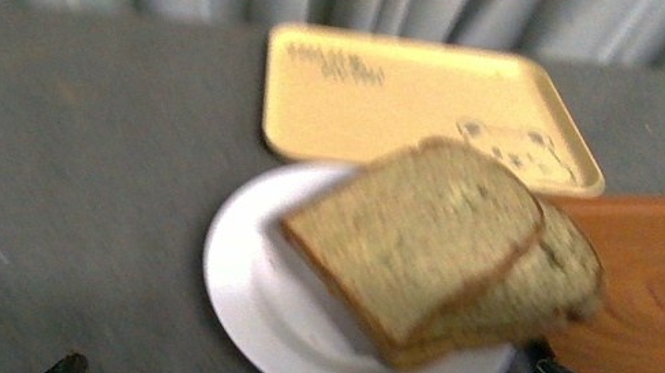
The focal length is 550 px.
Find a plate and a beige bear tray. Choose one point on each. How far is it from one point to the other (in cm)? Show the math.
Plate: pixel (301, 336), depth ≈ 33.8 cm
Beige bear tray: pixel (352, 97), depth ≈ 53.4 cm
Offset across the image ≈ 21.7 cm
Depth offset = 53.4 - 33.8 = 19.6 cm
Straight-line distance = √(offset across the image² + depth offset²) = √(21.7² + 19.6²) = 29.2 cm
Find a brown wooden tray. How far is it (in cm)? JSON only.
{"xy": [634, 350], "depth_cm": 35.8}
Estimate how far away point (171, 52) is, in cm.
55.9
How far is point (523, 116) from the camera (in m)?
0.55
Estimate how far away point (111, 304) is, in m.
0.34
